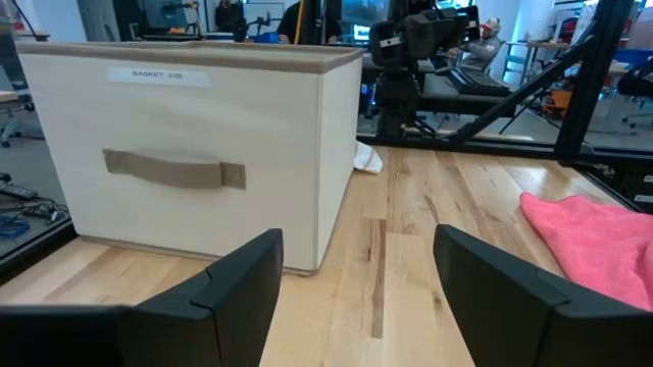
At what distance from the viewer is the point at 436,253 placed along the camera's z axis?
0.10 m

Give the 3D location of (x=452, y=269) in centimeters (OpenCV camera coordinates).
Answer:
(3.4, 2.3, 9.2)

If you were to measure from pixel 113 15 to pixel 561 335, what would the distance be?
5149 mm

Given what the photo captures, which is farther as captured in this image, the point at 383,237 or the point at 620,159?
the point at 620,159

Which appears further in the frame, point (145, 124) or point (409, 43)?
point (409, 43)

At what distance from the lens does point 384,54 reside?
538 mm

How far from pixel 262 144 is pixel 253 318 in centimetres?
23.1

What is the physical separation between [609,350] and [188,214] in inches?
13.86

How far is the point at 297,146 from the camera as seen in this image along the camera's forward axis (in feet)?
0.94

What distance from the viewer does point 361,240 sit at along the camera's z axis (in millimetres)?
414

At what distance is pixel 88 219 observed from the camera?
0.37 metres

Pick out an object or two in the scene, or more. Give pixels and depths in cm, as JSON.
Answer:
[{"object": "towel", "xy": [592, 245], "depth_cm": 38.2}]

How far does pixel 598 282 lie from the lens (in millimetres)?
331

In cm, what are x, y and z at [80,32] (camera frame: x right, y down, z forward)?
(-303.3, -189.8, 397.7)

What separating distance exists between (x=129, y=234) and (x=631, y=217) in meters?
0.62

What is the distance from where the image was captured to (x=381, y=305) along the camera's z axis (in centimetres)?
31.6

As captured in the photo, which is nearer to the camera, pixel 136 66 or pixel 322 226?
pixel 136 66

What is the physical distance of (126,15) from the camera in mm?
3965
